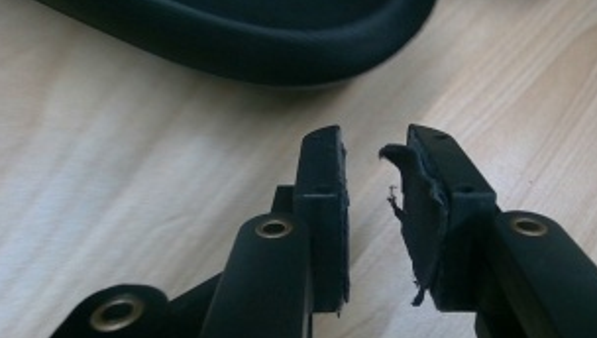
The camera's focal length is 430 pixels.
Could you estimate how far the spot at pixel (252,258) is from the camera (centimeters)? Format: JSON
Answer: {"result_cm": 7.0}
which is nearer, the spot at pixel (580,232) or the spot at pixel (315,246)
Format: JSON
Answer: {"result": "spot at pixel (315,246)"}
Estimate depth: the spot at pixel (297,142). (in centimeters) Format: JSON
Answer: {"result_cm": 13.5}
